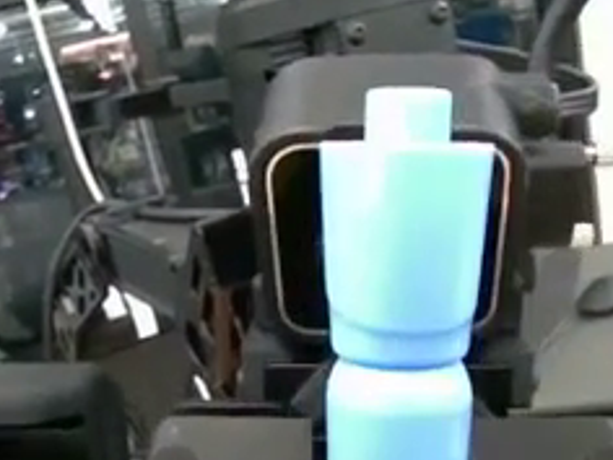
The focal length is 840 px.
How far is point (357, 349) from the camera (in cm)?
10.0
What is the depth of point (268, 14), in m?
0.211
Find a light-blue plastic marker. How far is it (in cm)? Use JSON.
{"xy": [406, 180], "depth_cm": 9.1}
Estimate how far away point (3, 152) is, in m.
3.072
